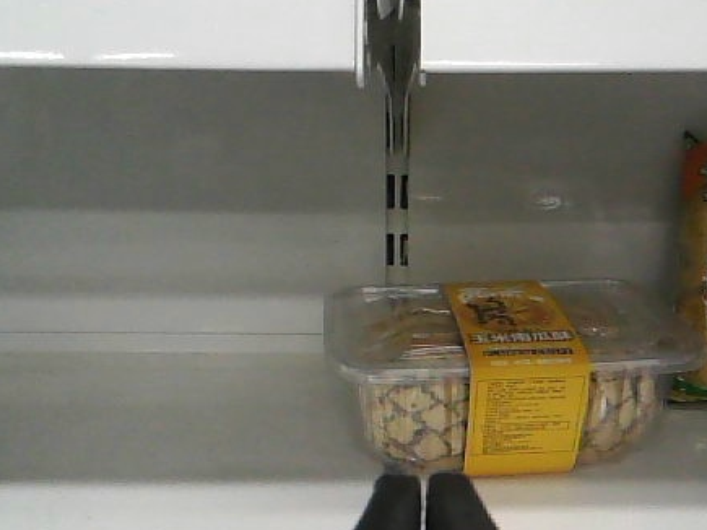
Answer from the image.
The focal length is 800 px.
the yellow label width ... 72 millimeters
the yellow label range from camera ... 478 millimeters
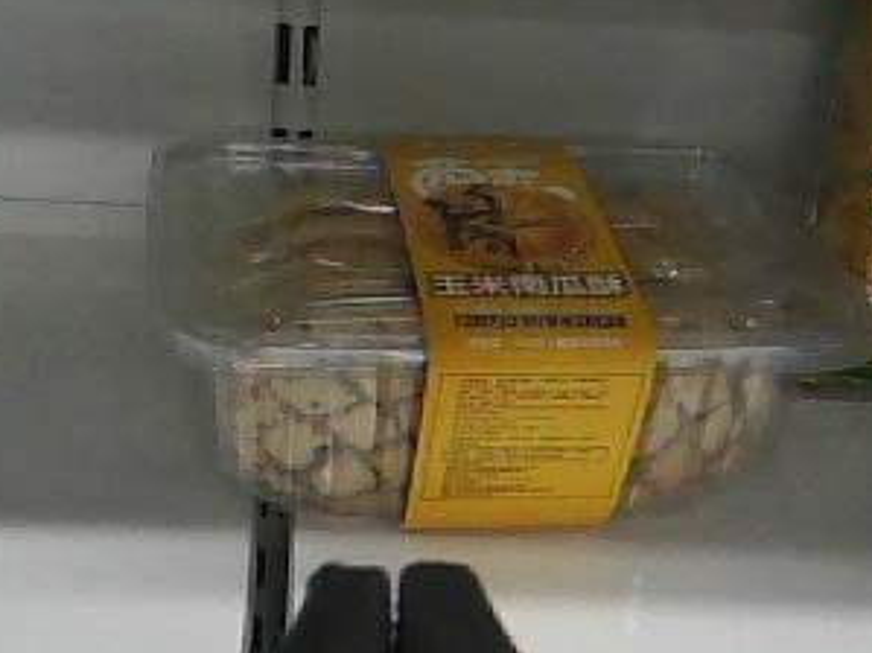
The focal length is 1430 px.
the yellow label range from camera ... 448 millimeters
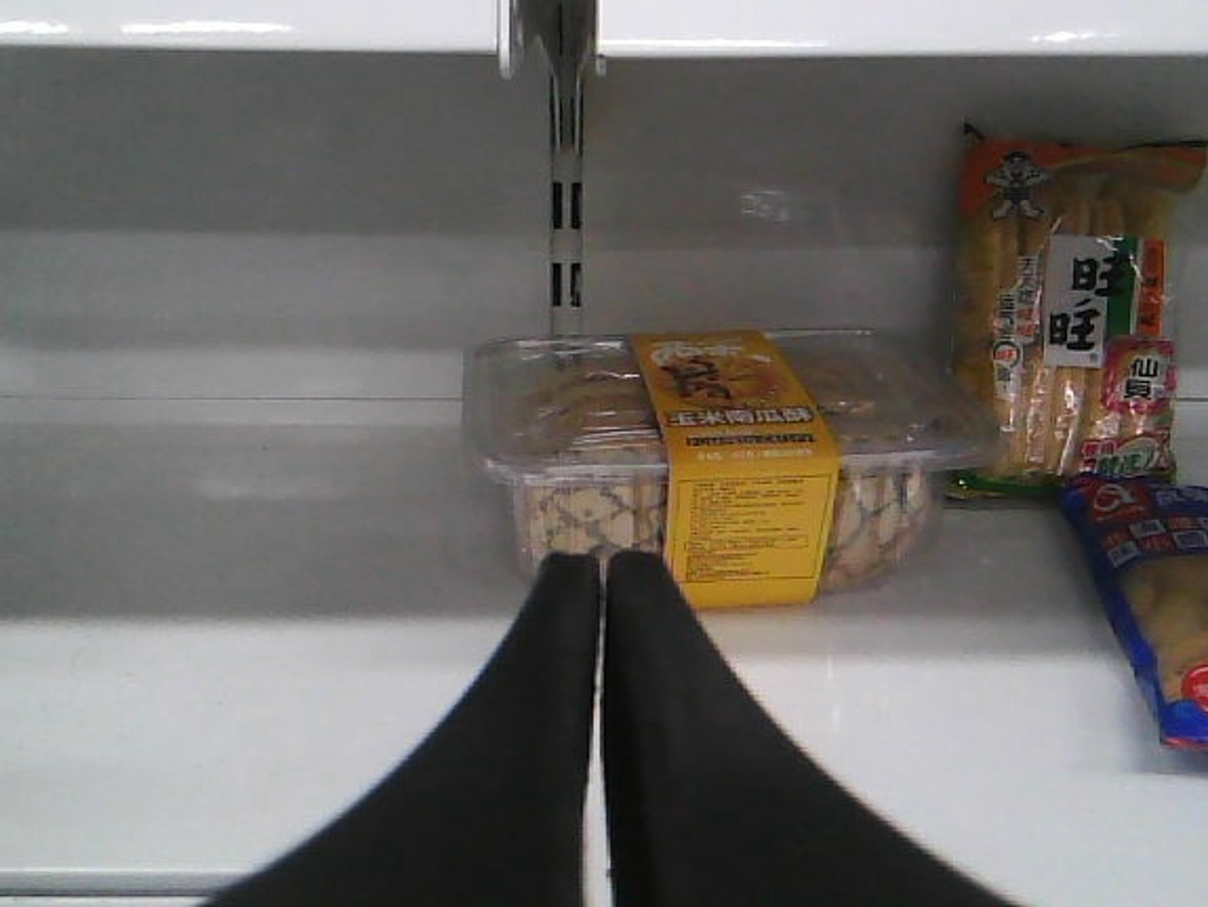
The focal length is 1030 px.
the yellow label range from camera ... 435 millimeters
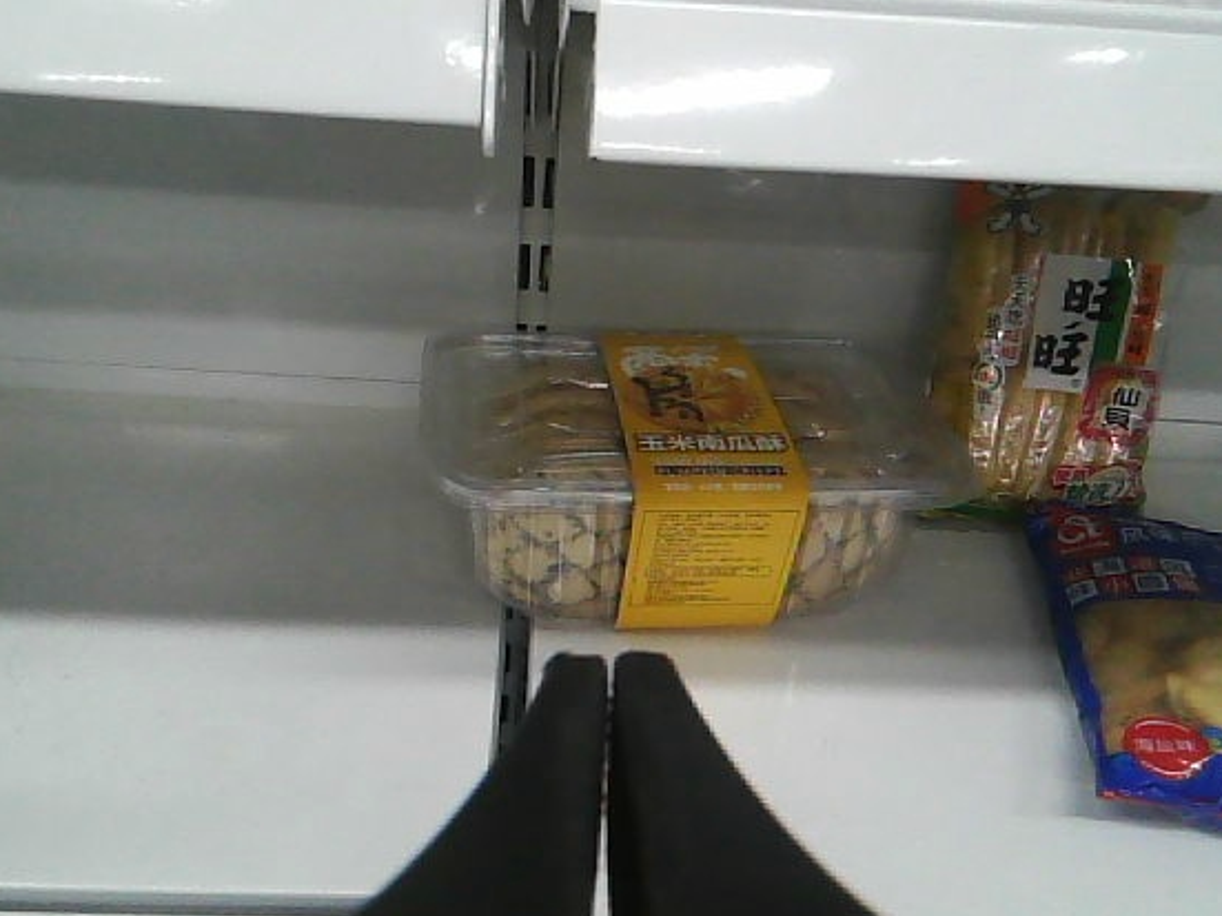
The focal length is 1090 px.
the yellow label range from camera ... 452 millimeters
